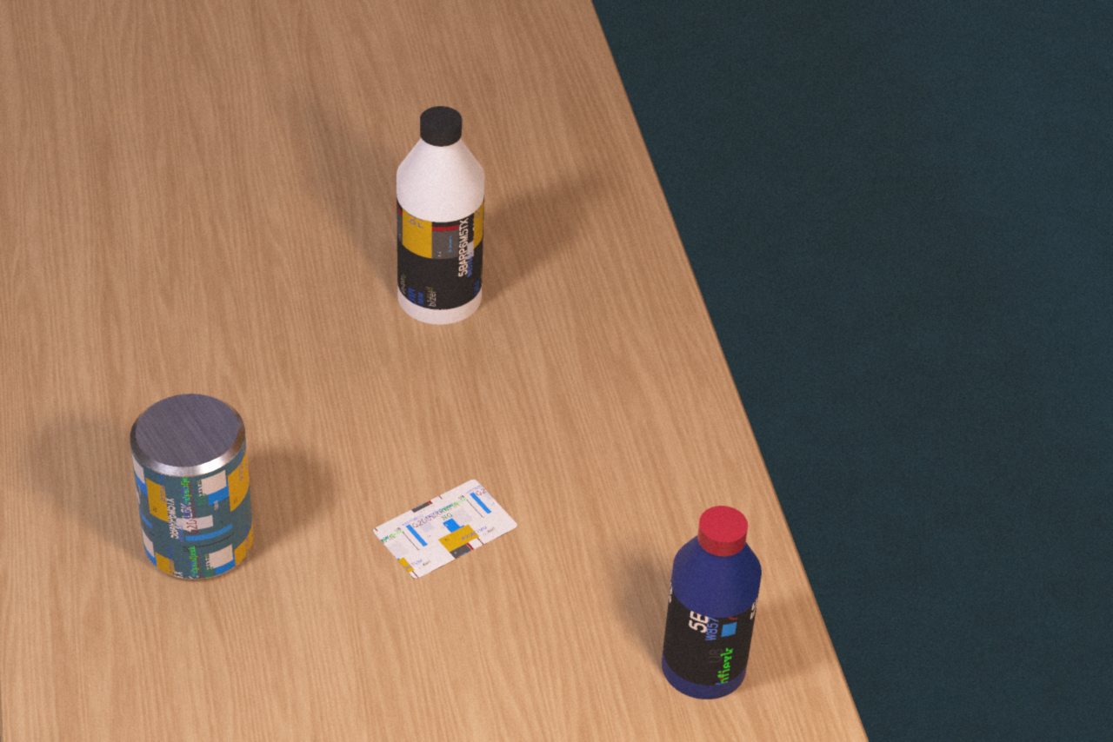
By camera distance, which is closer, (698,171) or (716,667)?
(716,667)

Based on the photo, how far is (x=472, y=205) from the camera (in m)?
1.634

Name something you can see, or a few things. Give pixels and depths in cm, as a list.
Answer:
- bottle (440, 222): 163.1 cm

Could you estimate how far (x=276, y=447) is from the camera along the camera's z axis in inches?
63.18

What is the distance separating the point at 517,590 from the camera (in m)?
1.520

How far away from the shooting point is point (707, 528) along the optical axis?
1380 millimetres

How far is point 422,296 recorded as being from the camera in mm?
1686

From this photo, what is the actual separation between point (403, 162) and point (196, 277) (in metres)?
0.204

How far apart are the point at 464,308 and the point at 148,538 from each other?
324 mm

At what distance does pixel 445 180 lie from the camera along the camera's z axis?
161.5cm

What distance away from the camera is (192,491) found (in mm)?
1450

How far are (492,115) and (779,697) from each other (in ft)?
2.062

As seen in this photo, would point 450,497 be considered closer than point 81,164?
Yes

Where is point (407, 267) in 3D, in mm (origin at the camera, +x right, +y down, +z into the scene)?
(-110, -77, 1675)

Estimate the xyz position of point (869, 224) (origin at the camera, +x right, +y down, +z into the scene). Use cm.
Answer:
(43.0, -20.1, 310.8)

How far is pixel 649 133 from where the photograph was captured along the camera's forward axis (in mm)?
3231

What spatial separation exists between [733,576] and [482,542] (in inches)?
8.85

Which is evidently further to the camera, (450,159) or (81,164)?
(81,164)
